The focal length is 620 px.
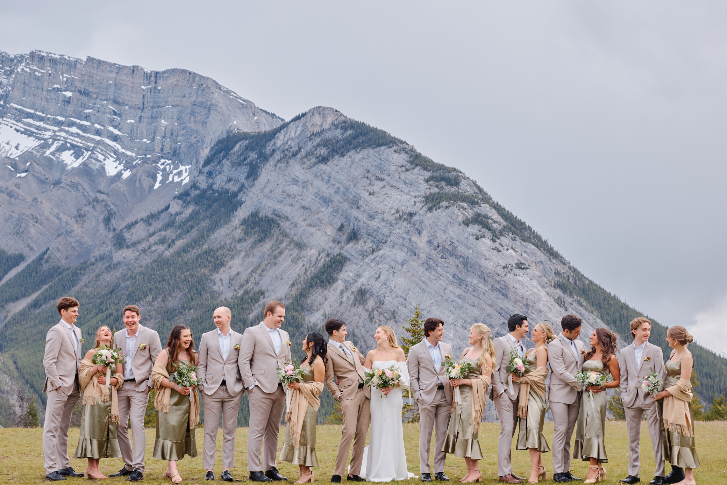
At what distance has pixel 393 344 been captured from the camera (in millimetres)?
11576

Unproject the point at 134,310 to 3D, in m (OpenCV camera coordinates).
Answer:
(-4.08, 1.22, 11.07)

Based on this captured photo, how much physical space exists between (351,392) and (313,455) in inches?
50.4

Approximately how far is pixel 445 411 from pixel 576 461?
5.31 metres

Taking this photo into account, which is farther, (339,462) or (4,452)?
(4,452)

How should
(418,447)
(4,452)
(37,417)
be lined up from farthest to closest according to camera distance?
(37,417) > (418,447) > (4,452)

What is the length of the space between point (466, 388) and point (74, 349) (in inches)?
280

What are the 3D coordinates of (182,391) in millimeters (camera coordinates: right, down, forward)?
(-3140, 2588, 10739)

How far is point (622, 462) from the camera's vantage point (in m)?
14.4

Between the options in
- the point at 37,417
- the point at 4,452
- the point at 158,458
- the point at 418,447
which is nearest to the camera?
the point at 158,458

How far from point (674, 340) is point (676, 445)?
1.78 m

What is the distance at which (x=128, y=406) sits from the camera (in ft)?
36.9

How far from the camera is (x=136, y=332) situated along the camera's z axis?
36.9 ft

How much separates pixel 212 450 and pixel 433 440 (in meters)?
10.6

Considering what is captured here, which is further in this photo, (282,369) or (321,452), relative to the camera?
(321,452)

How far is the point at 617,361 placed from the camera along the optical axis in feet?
36.6

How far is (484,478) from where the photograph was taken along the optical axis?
11706 mm

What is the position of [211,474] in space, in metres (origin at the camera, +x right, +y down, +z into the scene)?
(-2.73, 4.18, 11.10)

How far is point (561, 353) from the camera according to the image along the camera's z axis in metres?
11.1

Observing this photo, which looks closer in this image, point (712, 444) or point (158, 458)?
point (158, 458)

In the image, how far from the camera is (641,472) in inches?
495

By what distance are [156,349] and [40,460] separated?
15.8ft

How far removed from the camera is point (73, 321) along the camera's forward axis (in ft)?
36.4
